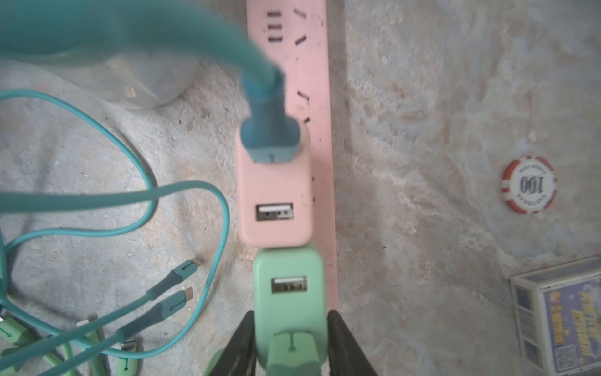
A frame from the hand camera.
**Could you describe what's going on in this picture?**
Dark gripper fingers are at a pale green adapter with a USB port, next to a pink adapter and a long pink power strip. Teal cables loop across the mottled grey surface on the left. A round red and white chip and a small colourful box sit on the right.

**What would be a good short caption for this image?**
Gripper at a green adapter among teal cables

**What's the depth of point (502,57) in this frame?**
About 15.9 cm.

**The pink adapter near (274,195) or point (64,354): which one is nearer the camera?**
The pink adapter near (274,195).

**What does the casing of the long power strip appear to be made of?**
Pink plastic

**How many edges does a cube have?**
A cube has 12 edges.

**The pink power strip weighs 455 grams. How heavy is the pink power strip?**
The pink power strip weighs 455 grams.

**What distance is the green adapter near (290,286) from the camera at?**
About 7.6 cm.

